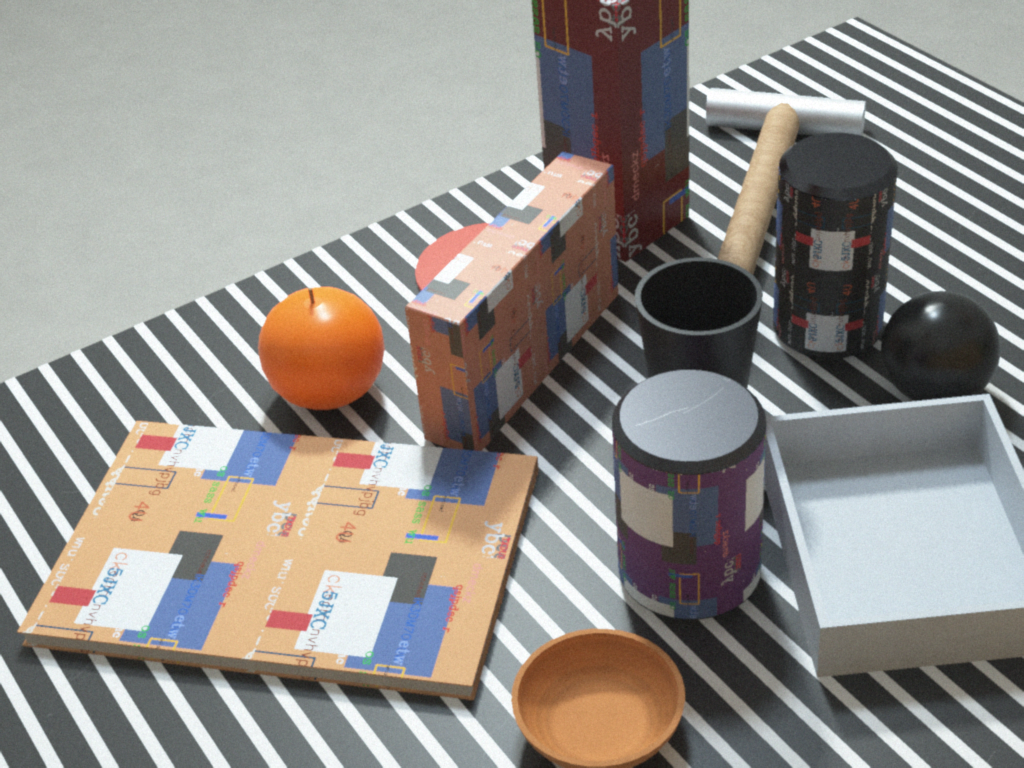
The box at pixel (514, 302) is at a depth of 91.1 cm.
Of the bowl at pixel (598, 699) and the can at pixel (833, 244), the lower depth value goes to the bowl.
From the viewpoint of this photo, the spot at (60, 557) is 87.5 cm away.
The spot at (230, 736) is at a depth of 78.9 cm.
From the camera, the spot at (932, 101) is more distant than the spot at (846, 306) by 24.2 cm.
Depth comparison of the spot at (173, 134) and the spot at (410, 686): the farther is the spot at (173, 134).
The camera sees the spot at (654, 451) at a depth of 76.0 cm.
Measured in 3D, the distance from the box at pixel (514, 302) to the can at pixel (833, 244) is 18.2 cm.
